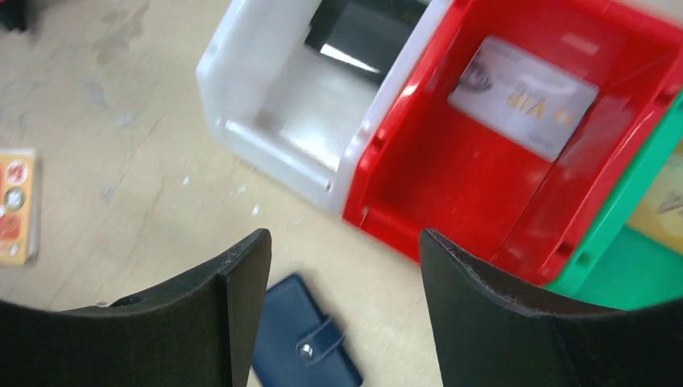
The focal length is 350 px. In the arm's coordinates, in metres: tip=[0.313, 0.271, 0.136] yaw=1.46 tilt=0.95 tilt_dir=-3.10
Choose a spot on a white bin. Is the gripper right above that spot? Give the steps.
White bin: at (295, 112)
Where the gripper would land: (372, 226)
Gap right in the picture ≈ -0.069 m
Gap up in the picture ≈ 0.092 m
Picture right, in the arm's axes = (cos(yaw), sin(yaw)) = (cos(1.46), sin(1.46)) = (0.111, 0.994)
Picture up, in the arm's axes = (-sin(yaw), cos(yaw)) = (-0.994, 0.111)
Move = gap right × picture right + gap up × picture up = -0.069 × (0.111, 0.994) + 0.092 × (-0.994, 0.111) = (-0.099, -0.058) m
Target = tip + move = (0.313, 0.271) + (-0.099, -0.058) = (0.214, 0.213) m
Distance to move = √((-0.099)² + (-0.058)²) = 0.115 m
Lined up (within 0.02 m)? 0.115 ≥ 0.02, so no
